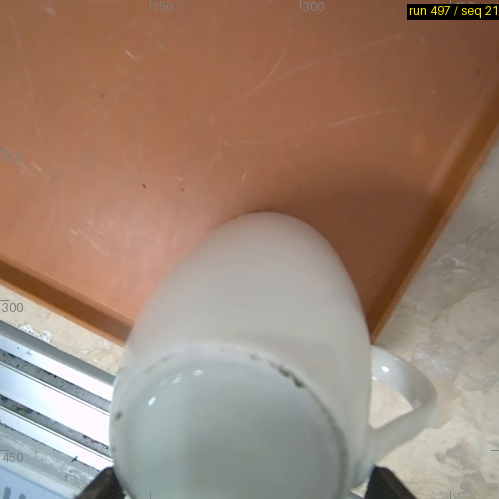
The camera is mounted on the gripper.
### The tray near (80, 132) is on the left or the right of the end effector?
left

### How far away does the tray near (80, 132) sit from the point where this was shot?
approximately 15.9 cm

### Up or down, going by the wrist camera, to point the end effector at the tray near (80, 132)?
up

